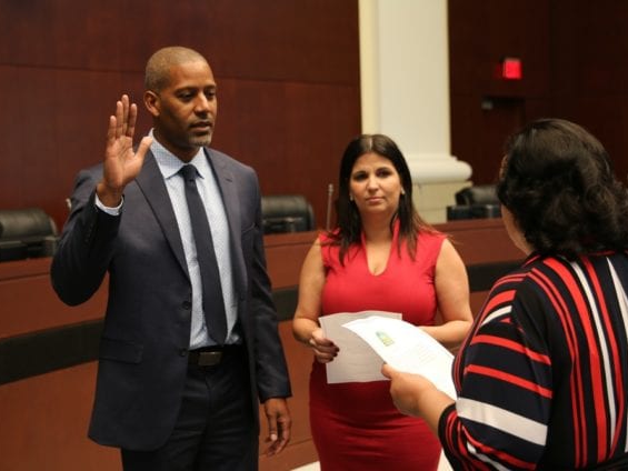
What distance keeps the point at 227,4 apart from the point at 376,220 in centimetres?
494

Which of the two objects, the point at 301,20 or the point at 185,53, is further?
the point at 301,20

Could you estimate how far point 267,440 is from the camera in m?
2.25

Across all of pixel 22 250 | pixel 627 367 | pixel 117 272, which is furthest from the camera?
pixel 22 250

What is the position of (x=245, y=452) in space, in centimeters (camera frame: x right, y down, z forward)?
(-16, 51, 213)

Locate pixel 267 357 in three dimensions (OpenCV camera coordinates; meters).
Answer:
(-0.11, 0.30, 2.20)

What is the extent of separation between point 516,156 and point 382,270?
1101mm

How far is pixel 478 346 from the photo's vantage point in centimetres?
133

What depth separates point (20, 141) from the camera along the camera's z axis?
5924 millimetres

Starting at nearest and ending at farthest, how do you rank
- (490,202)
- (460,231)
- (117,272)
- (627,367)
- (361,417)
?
(627,367), (117,272), (361,417), (460,231), (490,202)

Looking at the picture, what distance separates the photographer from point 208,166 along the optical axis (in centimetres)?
220

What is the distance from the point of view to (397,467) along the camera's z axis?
7.78 feet

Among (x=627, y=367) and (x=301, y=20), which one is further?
(x=301, y=20)

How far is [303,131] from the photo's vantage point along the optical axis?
7.71 meters

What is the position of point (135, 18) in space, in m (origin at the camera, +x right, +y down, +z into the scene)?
(-1.30, -1.57, 6.51)

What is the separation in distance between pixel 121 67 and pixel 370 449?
4.75m

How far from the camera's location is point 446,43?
7.91m

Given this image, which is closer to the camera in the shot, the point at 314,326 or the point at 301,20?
the point at 314,326

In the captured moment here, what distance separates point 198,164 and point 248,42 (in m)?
5.30

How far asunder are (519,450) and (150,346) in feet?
3.07

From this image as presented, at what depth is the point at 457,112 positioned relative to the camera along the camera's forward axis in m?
9.41

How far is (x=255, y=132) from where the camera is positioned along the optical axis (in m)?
7.35

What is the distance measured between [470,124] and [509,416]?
28.0ft
